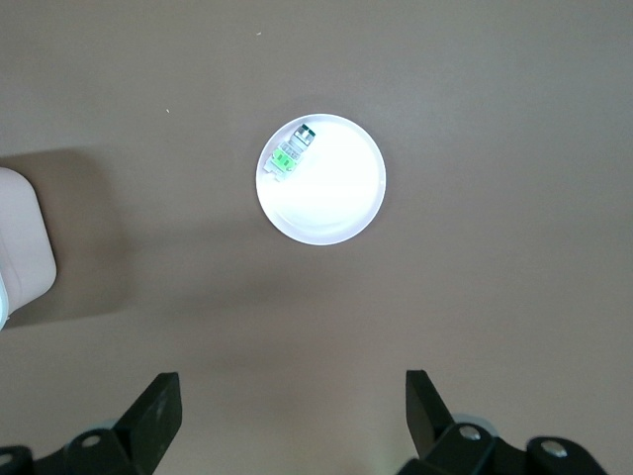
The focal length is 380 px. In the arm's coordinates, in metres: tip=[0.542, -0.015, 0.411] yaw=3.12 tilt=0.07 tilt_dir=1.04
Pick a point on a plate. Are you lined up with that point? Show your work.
Plate: at (328, 200)
Spot straight below the gripper: (318, 230)
Offset right in the image: about 0.016 m
Offset up in the image: about 0.043 m
Image right, in the arm's axes = (cos(yaw), sin(yaw)) = (cos(3.12), sin(3.12)) = (-1.000, 0.022)
Image up, in the arm's axes = (-sin(yaw), cos(yaw)) = (-0.022, -1.000)
Move = offset right * image right + offset up * image up = 0.016 * (-1.000, 0.022) + 0.043 * (-0.022, -1.000) = (-0.017, -0.043) m
New position = tip + move = (0.542, -0.015) + (-0.017, -0.043) = (0.525, -0.058) m
Distance to move = sqrt((-0.017)^2 + (-0.043)^2) = 0.046 m
Lined up (within 0.02 m)? 0.046 >= 0.02, so no
